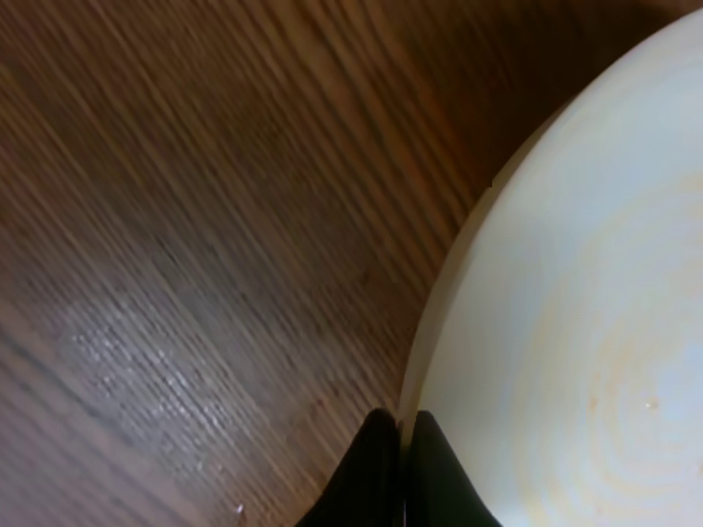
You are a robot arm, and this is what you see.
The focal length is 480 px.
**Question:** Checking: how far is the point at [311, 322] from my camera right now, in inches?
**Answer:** about 7.2 inches

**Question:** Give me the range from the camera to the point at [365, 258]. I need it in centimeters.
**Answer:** about 17.6 centimeters

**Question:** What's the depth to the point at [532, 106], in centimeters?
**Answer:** about 16.2 centimeters

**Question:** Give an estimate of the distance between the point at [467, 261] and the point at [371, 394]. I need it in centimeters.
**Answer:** about 11.0 centimeters

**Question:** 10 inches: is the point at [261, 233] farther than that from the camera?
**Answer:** nope

